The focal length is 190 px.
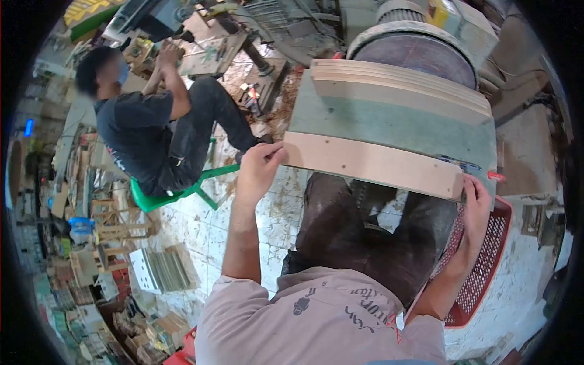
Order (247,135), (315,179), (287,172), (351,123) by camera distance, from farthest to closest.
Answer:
(287,172)
(247,135)
(315,179)
(351,123)

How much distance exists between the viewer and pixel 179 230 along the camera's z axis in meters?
1.250

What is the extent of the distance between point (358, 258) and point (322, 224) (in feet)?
0.432

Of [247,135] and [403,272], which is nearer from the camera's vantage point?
[403,272]

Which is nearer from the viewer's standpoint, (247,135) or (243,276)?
(243,276)

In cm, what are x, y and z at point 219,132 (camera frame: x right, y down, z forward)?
(-50.4, -37.4, 118.1)

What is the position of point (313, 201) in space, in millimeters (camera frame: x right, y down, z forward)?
(59, 41, 546)

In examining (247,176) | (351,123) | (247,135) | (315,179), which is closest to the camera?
(247,176)

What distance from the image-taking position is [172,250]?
125.3 centimetres

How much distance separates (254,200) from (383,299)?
1.045 feet

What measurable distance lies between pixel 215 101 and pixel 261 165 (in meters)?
0.489

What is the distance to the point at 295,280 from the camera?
418 mm

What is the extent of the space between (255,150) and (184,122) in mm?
472

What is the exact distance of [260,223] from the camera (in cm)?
104.4

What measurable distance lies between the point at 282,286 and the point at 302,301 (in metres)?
0.192

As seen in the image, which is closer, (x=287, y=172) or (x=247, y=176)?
(x=247, y=176)

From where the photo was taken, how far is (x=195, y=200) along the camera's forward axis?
1.206 m

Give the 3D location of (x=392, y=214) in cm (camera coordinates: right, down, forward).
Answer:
(50.1, 14.1, 84.2)

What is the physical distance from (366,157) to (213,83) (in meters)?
0.613

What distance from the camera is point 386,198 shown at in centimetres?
85.0

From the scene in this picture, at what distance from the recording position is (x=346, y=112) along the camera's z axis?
34.5 cm

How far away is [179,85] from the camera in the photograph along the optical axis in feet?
1.743

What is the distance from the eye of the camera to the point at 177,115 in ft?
1.701
